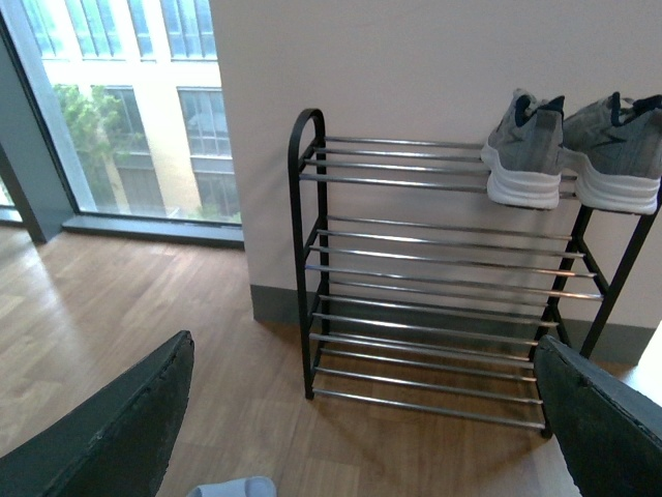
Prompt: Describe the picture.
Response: A metal rack with a pair of grey sneakers on its top tier stands against a pale wall on a wooden floor, beside a large window.

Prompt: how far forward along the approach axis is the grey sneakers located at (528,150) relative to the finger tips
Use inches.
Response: 15.2

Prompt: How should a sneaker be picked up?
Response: Grip it gently by the heel or sides and lift it clear of the rack bars.

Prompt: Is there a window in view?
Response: Yes, on the left.

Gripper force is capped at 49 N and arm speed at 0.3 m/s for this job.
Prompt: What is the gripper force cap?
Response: 49 N

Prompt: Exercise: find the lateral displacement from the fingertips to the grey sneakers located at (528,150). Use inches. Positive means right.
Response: +8.4

